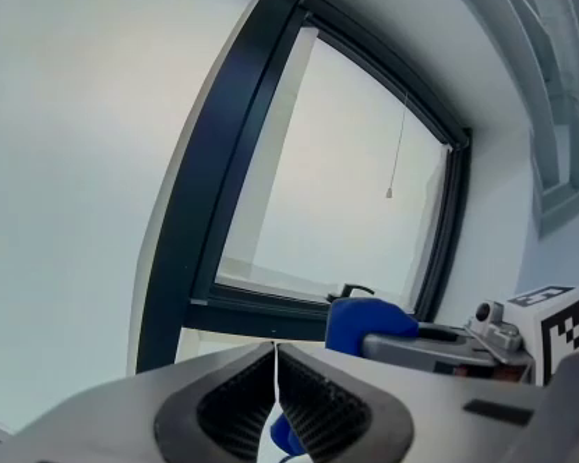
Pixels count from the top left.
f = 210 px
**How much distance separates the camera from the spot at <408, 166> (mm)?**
It's roughly 707 millimetres from the lens.

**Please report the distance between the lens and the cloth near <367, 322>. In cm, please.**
16.4 centimetres or so.

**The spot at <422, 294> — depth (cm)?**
Looks like 74.7 centimetres.

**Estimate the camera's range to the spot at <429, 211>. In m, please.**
0.788 metres from the camera.

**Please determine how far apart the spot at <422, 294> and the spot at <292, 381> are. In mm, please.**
Close to 861 millimetres.

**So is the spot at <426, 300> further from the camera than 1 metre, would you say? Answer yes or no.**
No.

